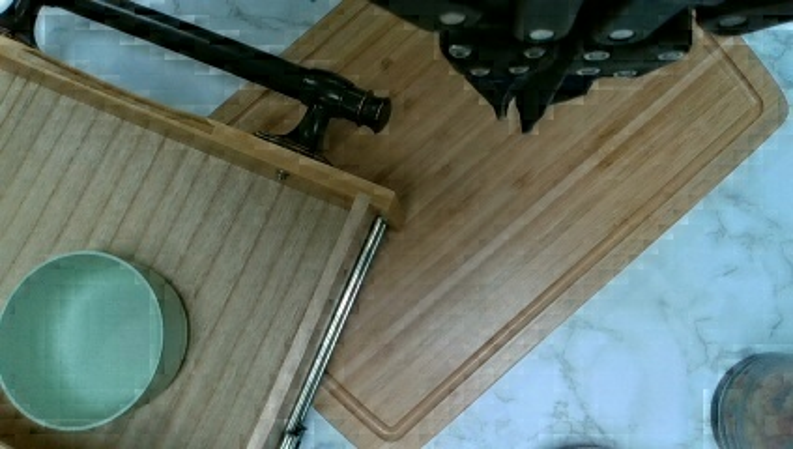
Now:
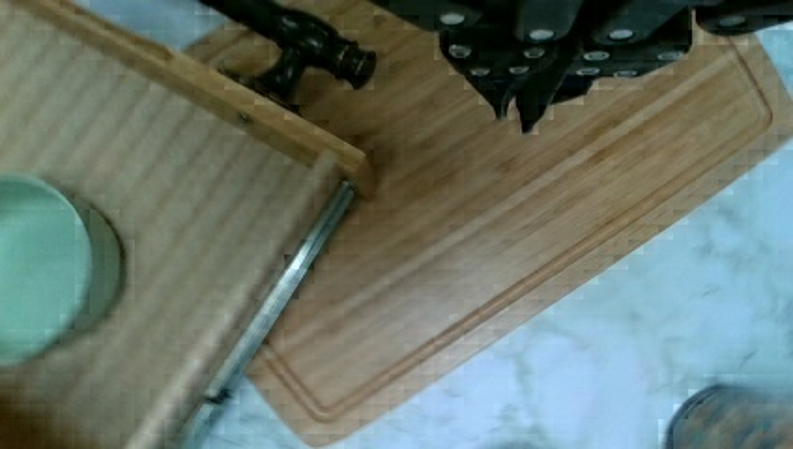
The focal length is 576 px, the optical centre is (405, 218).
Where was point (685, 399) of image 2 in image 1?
[725, 371]
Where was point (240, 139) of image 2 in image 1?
[275, 190]
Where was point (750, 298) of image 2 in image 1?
[768, 272]
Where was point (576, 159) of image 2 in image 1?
[587, 166]
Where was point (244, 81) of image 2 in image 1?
[275, 139]
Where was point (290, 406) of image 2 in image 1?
[355, 430]
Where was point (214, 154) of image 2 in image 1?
[255, 207]
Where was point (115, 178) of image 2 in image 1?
[168, 242]
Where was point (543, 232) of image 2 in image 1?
[566, 238]
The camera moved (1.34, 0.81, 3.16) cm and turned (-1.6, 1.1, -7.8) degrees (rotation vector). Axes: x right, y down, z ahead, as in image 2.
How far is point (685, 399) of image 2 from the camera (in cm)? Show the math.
In image 1: (725, 371)
Lens distortion: small
With the camera's turn undone = (725, 371) rotated by (1.6, -1.1, 7.8) degrees = (686, 393)
Disparity in y = 393 - 399 = -6 px, too small to triangulate
Depth: about 38.8 cm
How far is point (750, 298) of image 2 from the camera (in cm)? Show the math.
In image 1: (768, 272)
Lens distortion: small
With the camera's turn undone = (768, 272) rotated by (1.6, -1.1, 7.8) degrees = (742, 303)
Disparity in x = 742 - 750 = -8 px, too small to triangulate
Depth: about 39.4 cm
